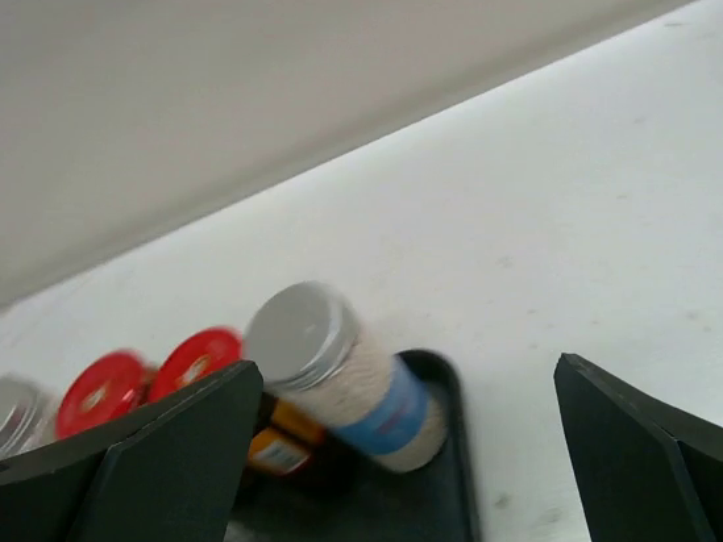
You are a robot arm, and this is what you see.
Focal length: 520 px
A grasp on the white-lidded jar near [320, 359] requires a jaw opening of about 50 millimetres.
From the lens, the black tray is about 332 millimetres away.
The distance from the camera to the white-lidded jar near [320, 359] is 244 millimetres.
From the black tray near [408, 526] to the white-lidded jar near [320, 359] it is 152 millimetres.
